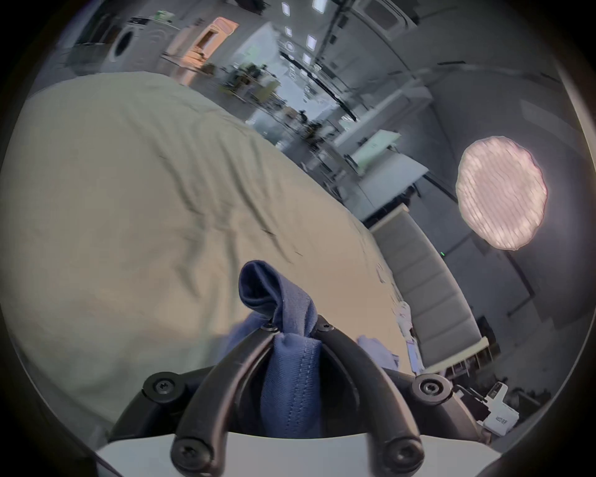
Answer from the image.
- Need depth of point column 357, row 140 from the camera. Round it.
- 524cm from the camera.
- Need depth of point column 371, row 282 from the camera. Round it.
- 69cm from the camera.
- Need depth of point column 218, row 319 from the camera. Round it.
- 19cm from the camera.
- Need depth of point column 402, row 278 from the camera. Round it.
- 101cm from the camera.
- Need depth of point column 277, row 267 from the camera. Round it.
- 33cm from the camera.
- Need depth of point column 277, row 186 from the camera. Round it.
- 56cm from the camera.
